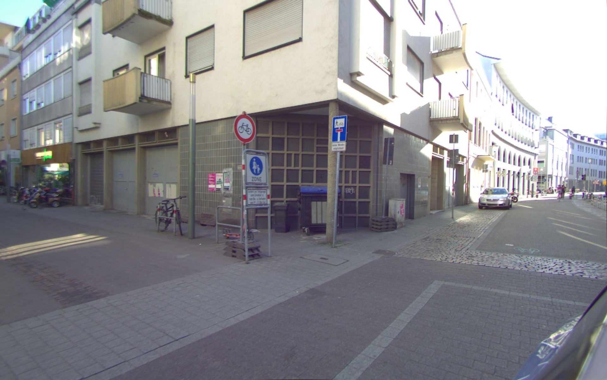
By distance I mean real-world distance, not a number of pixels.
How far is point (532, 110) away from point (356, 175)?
64332 mm

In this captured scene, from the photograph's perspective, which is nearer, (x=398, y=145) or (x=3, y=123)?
(x=398, y=145)

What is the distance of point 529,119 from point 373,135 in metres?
62.0

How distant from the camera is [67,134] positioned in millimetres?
19828

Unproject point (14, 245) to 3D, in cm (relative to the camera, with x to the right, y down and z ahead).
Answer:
(-705, 142, 777)

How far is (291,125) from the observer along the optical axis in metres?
10.4

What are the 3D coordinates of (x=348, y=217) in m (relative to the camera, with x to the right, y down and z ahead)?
(1.67, 1.01, 10.74)

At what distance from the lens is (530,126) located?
5737cm

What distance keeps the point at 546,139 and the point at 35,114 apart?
9092 cm

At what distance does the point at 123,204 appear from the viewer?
16.4m

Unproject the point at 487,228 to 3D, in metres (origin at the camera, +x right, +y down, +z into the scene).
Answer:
(6.56, 1.42, 10.95)

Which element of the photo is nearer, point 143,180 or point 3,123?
point 143,180

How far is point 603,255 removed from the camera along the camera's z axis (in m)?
6.69

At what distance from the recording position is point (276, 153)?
10.3 m

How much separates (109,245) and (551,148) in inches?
3528

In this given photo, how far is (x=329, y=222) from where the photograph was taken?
8228 millimetres

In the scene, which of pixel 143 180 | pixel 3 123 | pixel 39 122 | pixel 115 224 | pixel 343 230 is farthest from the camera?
pixel 3 123

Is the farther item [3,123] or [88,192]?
[3,123]

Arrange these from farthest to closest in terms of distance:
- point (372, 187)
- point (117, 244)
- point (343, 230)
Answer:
point (372, 187) > point (343, 230) > point (117, 244)

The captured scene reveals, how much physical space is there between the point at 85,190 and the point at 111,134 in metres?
5.41

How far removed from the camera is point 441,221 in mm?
12947

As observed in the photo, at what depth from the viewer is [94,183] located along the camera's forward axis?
18.9 metres

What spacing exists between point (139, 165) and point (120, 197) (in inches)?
124
